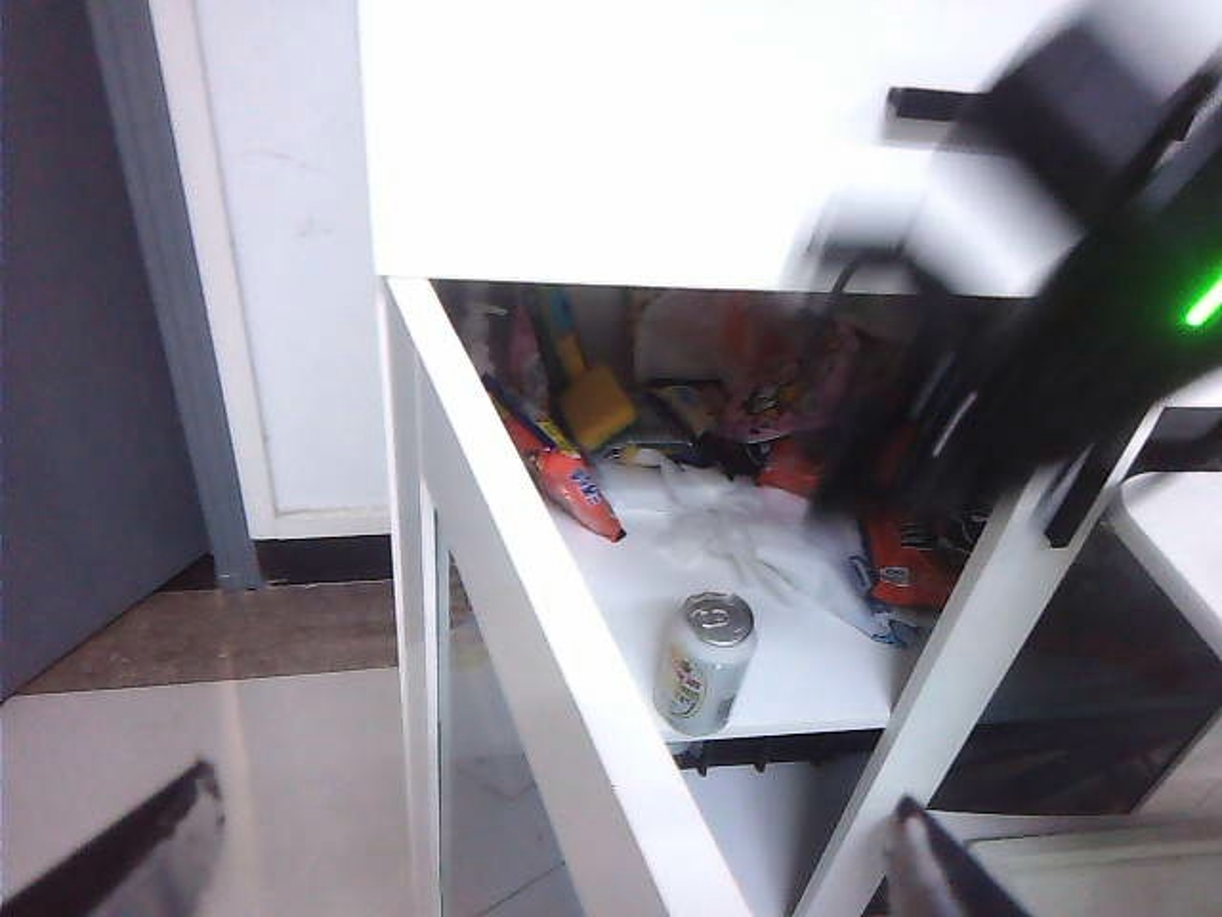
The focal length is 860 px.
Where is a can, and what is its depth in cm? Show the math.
Location: (711, 639)
Endpoints: (662, 646), (743, 676)
Size in pixels = √((743 − 662)² + (676 − 646)²) = 86 px
Real size ≈ 6.7 cm
Distance = focal length × real size ÷ size in pixels = 860 × 6.7 ÷ 86 = 67.0 cm
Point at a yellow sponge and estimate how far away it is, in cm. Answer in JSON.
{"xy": [596, 405], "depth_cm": 99.2}
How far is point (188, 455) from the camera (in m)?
1.359
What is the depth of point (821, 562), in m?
0.877
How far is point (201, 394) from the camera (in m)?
1.255
